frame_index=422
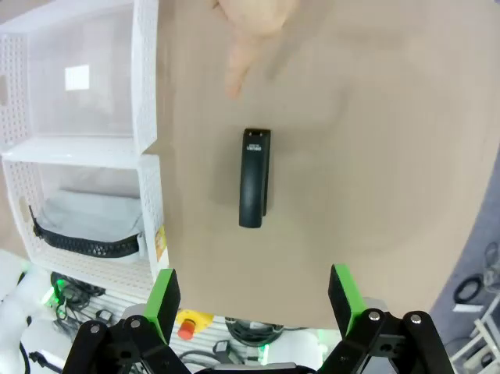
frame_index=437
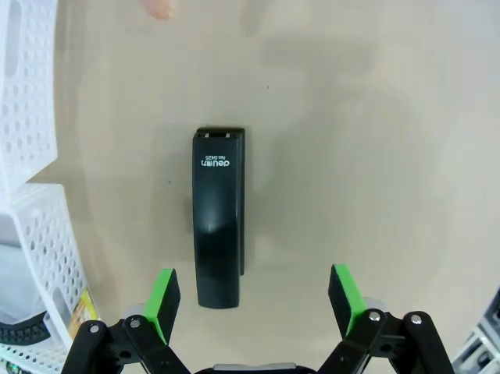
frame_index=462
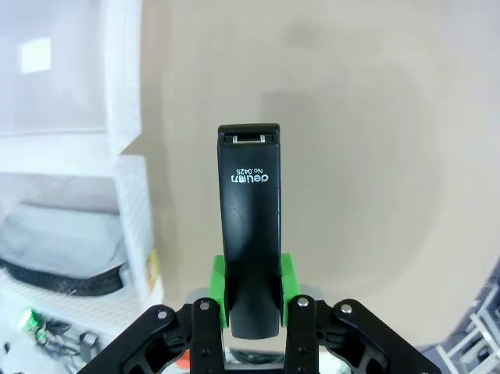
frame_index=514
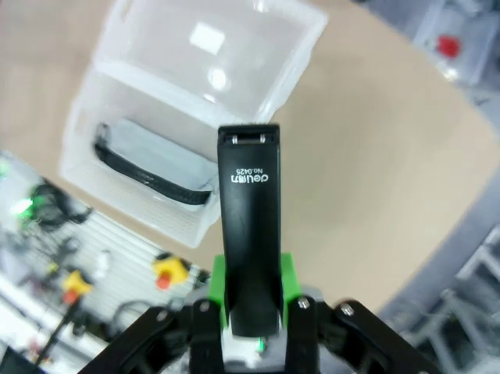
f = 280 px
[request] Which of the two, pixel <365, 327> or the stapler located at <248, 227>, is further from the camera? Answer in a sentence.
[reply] Of pixel <365, 327> and the stapler located at <248, 227>, the one farther from the camera is the stapler located at <248, 227>.
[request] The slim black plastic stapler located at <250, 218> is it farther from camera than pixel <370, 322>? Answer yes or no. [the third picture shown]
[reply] Yes.
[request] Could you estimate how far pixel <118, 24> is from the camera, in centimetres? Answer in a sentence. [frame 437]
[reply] Along the camera's viewing axis, pixel <118, 24> is 16.1 cm out.
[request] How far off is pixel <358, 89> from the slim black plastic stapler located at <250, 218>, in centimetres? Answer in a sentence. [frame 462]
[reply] The straight-line distance between the slim black plastic stapler located at <250, 218> and pixel <358, 89> is 18.1 cm.
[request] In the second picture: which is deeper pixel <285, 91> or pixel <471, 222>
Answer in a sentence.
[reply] Of pixel <285, 91> and pixel <471, 222>, the more distant from the viewpoint is pixel <471, 222>.
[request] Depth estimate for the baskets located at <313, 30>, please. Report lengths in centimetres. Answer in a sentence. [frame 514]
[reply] The camera sees the baskets located at <313, 30> at a depth of 34.9 cm.
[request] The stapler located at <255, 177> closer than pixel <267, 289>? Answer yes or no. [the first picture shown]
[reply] Yes.
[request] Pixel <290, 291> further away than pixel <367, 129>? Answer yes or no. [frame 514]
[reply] No.
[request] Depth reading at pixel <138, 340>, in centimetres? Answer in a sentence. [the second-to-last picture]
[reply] The estimated depth of pixel <138, 340> from the camera is 8.3 cm.
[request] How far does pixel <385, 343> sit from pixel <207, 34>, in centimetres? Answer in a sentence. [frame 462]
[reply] Measured point to point, pixel <207, 34> and pixel <385, 343> are 24.8 cm apart.
